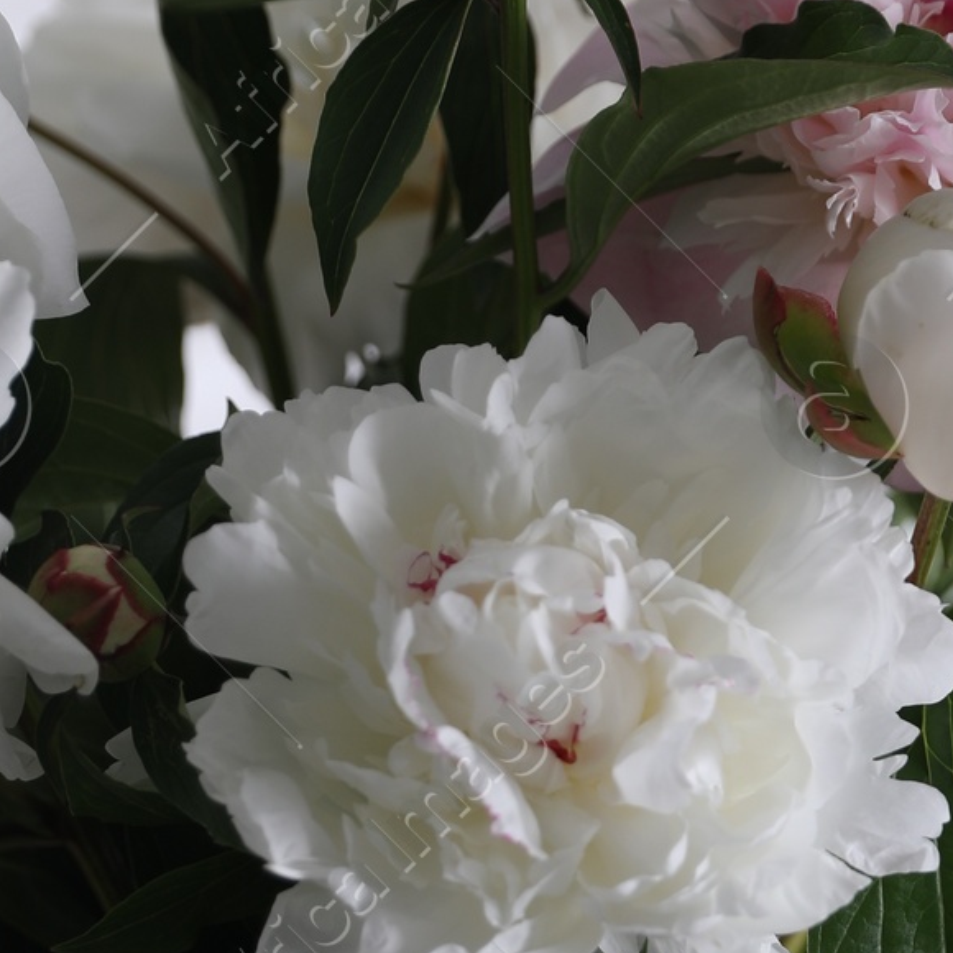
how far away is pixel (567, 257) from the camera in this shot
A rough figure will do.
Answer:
103 centimetres
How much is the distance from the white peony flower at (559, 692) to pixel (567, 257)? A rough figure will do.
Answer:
13 centimetres
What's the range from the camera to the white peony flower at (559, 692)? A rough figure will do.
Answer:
93 centimetres
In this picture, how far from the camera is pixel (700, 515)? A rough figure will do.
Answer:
96 centimetres
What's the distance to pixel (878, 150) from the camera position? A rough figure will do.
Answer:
98 centimetres
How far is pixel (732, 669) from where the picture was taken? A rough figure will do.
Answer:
93 centimetres
